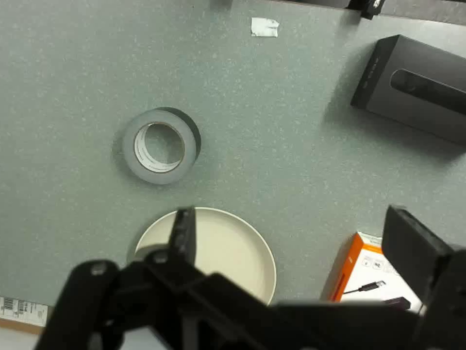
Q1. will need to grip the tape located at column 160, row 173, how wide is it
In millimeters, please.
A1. 116 millimeters

